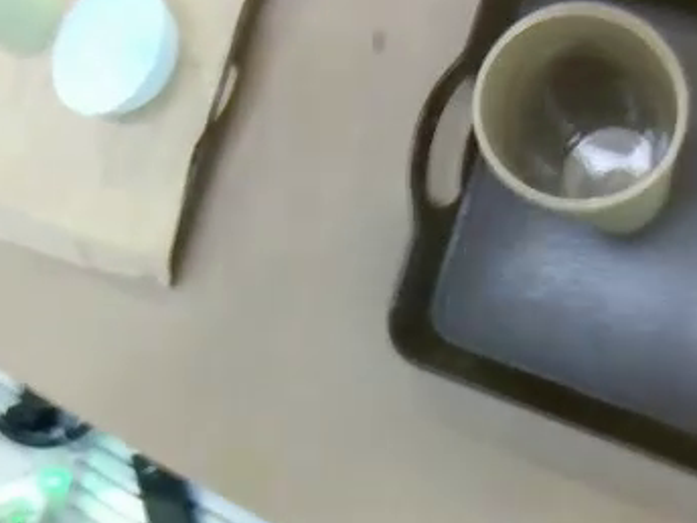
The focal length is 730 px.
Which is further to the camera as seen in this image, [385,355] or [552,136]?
[385,355]

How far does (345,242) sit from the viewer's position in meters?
0.51

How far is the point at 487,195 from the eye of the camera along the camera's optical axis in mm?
463

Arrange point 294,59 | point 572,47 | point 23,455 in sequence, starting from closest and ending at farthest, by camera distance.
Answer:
point 572,47, point 294,59, point 23,455

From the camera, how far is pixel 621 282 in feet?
1.39

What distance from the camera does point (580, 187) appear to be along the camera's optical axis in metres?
0.44

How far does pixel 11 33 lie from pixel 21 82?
0.06 meters

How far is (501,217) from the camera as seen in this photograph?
45.8 centimetres

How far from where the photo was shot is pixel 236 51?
55.5 centimetres

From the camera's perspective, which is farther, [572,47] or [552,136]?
[552,136]

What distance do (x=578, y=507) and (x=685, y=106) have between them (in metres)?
0.27

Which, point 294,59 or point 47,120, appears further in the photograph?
point 47,120

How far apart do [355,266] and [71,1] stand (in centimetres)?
38.3

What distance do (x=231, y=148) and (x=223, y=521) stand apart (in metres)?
0.38

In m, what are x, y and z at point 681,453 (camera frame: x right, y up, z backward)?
(0.195, -0.106, -0.388)

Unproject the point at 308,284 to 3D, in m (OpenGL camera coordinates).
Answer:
(-0.028, -0.016, -0.514)

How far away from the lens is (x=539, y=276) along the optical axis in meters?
0.45

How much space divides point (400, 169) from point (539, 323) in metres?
0.14

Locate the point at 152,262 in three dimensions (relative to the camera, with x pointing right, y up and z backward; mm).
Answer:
(-147, 1, -544)

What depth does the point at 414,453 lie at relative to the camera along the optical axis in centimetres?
47.3

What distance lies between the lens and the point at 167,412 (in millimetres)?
559

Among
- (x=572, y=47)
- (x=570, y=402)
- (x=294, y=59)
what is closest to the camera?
(x=572, y=47)

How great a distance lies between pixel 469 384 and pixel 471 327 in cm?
4.0
